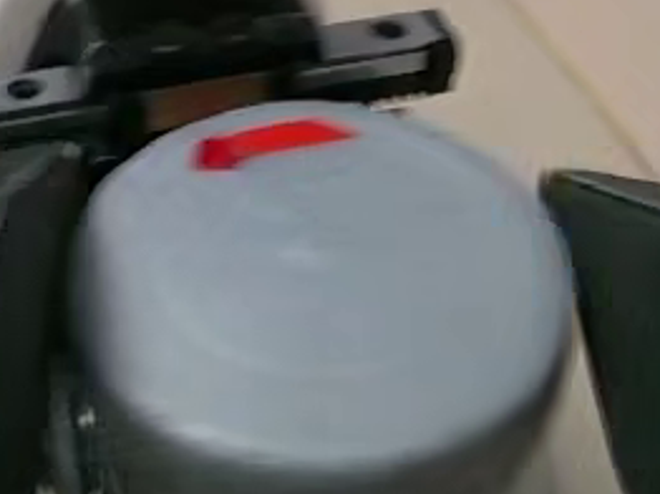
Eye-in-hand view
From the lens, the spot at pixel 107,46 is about 14.1 cm away.
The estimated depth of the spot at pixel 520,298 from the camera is 9.2 cm.
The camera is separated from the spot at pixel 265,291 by 9.1 cm.
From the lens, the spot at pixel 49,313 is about 8.8 cm away.
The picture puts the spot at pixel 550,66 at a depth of 50.5 cm.
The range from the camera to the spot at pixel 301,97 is 15.2 cm.
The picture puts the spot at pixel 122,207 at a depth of 9.9 cm.
